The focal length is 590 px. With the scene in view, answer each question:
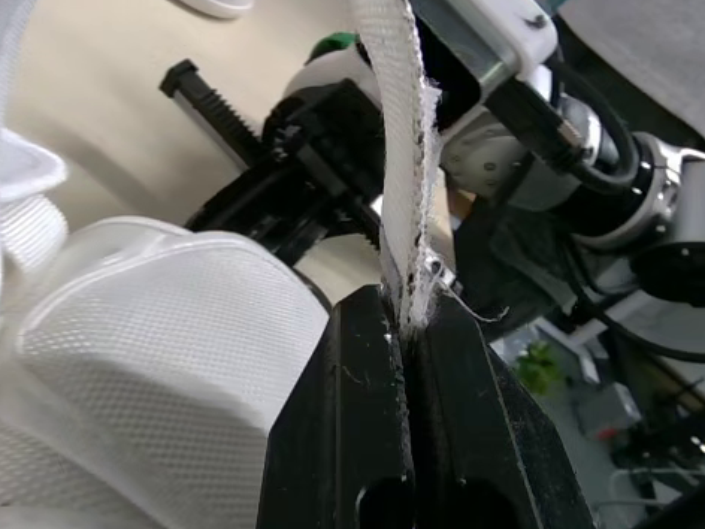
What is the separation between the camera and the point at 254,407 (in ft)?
0.353

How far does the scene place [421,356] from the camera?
7.2cm

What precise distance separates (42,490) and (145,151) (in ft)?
0.571

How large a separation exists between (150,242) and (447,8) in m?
0.097

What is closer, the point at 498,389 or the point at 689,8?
the point at 498,389

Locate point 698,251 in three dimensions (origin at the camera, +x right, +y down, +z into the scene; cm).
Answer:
(17.1, -0.6, 29.4)

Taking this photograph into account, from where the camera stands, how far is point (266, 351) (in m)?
0.124

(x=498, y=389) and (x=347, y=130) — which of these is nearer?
(x=498, y=389)

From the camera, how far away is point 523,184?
27.2 cm

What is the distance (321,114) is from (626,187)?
0.146 metres

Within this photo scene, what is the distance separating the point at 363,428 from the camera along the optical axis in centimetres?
6.2

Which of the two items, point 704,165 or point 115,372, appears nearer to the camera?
point 115,372

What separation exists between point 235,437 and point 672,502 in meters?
0.568

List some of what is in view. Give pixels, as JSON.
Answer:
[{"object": "frayed white strap", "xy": [384, 96]}]

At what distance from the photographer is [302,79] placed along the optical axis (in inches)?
8.35

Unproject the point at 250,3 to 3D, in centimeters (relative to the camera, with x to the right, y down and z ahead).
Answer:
(-6.4, -16.4, 36.6)

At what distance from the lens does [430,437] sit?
63 millimetres

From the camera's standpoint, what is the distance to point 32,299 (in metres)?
0.112
